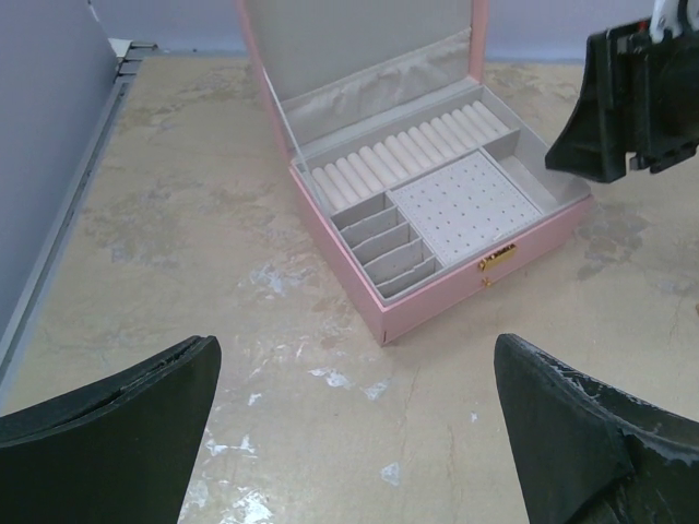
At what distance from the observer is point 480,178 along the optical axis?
0.43m

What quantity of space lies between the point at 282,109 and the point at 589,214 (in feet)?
1.13

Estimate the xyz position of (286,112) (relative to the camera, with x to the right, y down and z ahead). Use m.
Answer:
(-0.054, -0.131, 0.417)

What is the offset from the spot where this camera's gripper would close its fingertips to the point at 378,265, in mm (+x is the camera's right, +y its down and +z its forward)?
(23, -23, 246)

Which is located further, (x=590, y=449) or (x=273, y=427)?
(x=273, y=427)

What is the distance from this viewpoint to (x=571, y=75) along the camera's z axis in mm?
614

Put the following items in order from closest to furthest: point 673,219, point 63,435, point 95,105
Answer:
point 63,435 → point 673,219 → point 95,105

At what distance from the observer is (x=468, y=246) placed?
15.60 inches

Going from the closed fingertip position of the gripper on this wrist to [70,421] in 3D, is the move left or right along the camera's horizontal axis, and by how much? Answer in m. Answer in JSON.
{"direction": "left", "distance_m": 0.049}

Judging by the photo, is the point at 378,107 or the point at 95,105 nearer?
the point at 378,107

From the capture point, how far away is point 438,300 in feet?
1.34

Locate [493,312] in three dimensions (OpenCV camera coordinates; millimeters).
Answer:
(138, 49, 442)

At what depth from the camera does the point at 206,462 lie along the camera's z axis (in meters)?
0.39

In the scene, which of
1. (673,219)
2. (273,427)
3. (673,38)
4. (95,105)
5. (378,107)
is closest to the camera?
(673,38)

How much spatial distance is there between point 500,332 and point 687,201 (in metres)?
0.28

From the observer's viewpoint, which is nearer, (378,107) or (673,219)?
(378,107)

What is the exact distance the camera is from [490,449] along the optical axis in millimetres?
381

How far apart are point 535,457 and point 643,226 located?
47.6cm

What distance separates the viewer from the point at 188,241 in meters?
0.50

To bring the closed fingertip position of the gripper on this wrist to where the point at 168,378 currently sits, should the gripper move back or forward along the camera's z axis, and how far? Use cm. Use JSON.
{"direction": "back", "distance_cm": 3.4}

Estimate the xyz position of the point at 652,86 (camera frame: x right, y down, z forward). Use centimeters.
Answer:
(19.4, -11.2, 28.6)

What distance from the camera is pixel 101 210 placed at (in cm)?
52.5

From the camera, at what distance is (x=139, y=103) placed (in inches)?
24.04

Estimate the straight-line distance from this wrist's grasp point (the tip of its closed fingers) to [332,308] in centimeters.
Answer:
30.6

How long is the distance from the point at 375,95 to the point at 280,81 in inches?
3.68

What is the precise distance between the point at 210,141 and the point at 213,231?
133mm

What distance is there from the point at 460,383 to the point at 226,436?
20.5 centimetres
